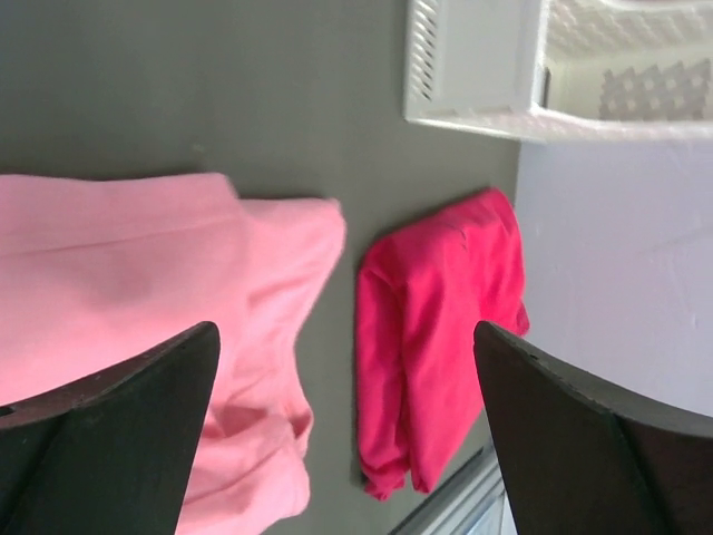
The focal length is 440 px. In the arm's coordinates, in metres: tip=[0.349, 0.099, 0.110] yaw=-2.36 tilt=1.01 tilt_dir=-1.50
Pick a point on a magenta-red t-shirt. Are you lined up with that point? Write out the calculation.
Magenta-red t-shirt: at (440, 334)
Where the gripper would land, going straight down: (220, 291)
Error right in the picture: about 0.147 m
Error up in the picture: about -0.049 m
Picture right, in the arm's axes = (cos(yaw), sin(yaw)) = (cos(-2.36), sin(-2.36)) = (-0.710, -0.704)
Picture up, in the arm's axes = (-sin(yaw), cos(yaw)) = (0.704, -0.710)
Move = error right * picture right + error up * picture up = 0.147 * (-0.710, -0.704) + (-0.049) * (0.704, -0.710) = (-0.139, -0.069) m
New position = tip + move = (0.349, 0.099) + (-0.139, -0.069) = (0.210, 0.030) m
Distance to move = sqrt((-0.139)^2 + (-0.069)^2) = 0.155 m
Lined up (within 0.02 m)? 0.155 >= 0.02, so no
